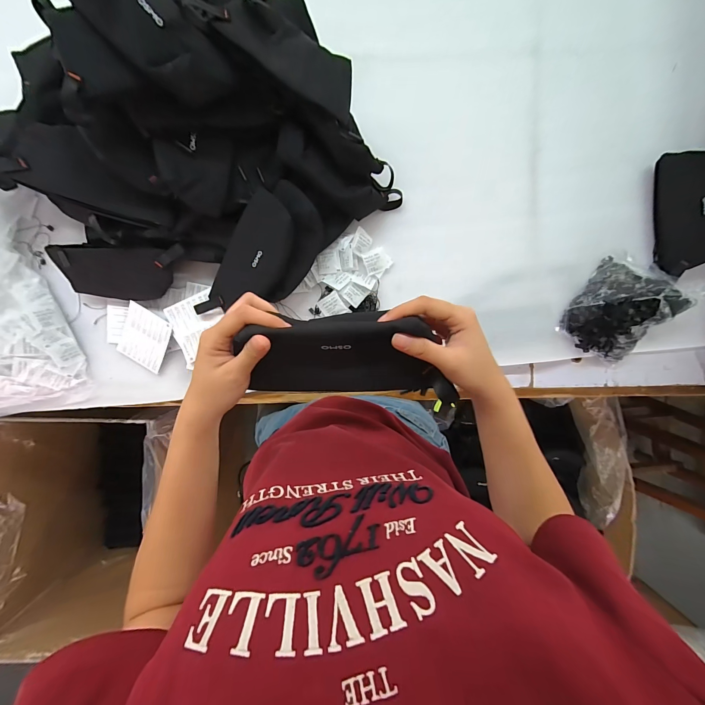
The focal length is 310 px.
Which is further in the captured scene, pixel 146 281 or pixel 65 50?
pixel 146 281

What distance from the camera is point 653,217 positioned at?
523 millimetres

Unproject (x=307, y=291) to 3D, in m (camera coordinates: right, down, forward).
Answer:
(-0.079, -0.108, 0.550)

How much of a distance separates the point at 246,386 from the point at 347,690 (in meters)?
0.21

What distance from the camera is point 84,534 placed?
1048mm

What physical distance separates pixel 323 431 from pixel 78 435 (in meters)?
1.11

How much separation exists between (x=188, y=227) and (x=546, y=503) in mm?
598

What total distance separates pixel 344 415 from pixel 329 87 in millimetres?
438

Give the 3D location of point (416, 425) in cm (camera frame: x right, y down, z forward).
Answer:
(9.1, 10.4, 43.8)

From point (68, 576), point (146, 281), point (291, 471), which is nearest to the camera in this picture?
point (291, 471)

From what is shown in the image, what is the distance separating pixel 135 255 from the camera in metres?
0.48

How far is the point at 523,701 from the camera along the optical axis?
14.6 cm

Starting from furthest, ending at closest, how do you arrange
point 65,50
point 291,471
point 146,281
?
point 146,281 > point 65,50 > point 291,471

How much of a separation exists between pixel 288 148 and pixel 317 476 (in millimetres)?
442

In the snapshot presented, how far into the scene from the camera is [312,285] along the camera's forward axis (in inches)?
21.49

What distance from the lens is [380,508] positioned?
0.23m

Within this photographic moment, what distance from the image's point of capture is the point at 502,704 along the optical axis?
146 millimetres

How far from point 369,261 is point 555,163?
368 millimetres

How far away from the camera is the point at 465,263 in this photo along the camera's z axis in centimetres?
55.3

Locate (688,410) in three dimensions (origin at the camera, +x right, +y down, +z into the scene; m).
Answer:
(1.236, 0.213, 1.136)

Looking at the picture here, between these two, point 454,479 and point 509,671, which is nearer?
point 509,671

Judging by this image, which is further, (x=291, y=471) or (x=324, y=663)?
(x=291, y=471)

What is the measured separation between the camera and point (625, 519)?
749mm
